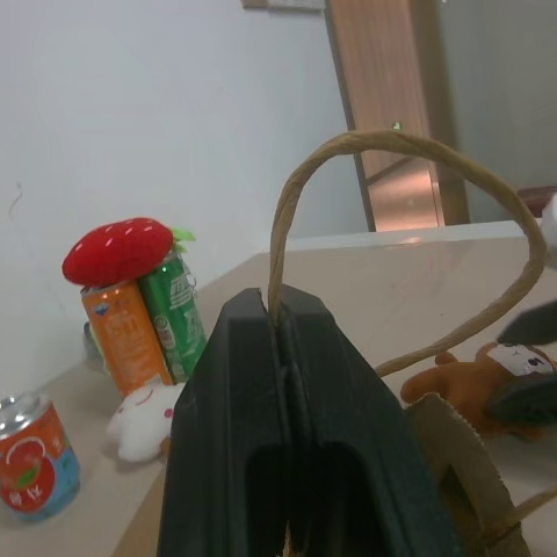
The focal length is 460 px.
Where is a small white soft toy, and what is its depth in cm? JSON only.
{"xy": [139, 424], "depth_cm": 38.3}
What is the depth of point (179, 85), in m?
0.811
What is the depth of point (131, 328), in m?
0.442
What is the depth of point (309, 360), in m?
0.067
